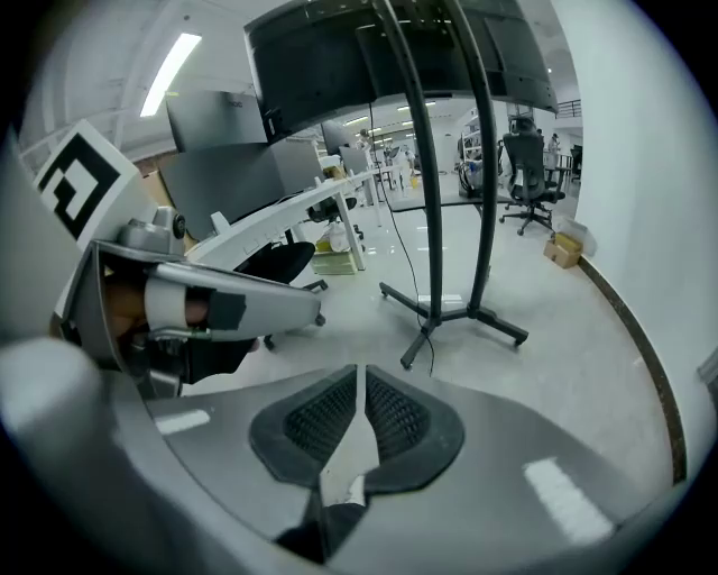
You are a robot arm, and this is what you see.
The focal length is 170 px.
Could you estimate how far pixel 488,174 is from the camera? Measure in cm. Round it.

About 39 cm.

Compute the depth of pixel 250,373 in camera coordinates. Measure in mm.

About 836 mm.

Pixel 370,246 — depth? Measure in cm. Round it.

About 180 cm.

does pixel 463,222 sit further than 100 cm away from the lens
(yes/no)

Yes.

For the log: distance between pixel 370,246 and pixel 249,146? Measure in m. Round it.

About 1.46 m.

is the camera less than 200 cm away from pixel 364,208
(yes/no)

No.

